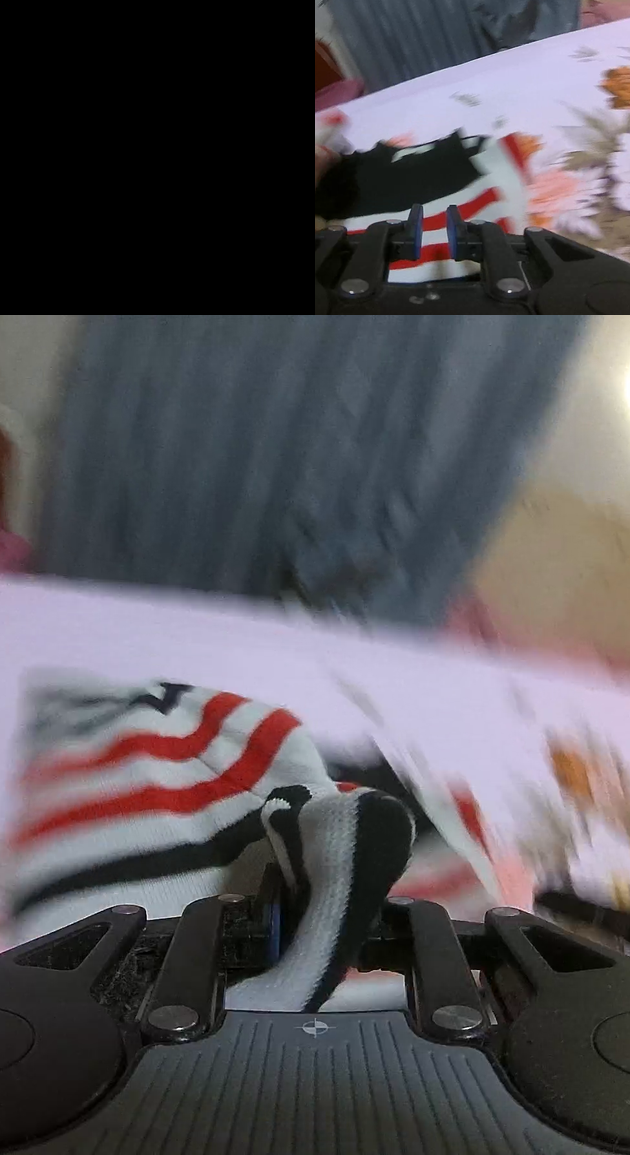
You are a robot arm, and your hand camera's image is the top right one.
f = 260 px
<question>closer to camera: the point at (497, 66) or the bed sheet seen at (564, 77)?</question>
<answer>bed sheet seen at (564, 77)</answer>
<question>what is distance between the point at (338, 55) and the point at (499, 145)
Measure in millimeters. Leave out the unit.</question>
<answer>1611</answer>
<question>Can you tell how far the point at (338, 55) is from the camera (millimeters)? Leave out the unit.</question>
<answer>1461</answer>
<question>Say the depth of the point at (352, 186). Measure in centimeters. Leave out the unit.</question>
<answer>32.3</answer>
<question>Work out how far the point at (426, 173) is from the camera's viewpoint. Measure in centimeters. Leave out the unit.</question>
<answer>30.0</answer>
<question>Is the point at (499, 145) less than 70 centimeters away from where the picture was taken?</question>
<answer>Yes.</answer>
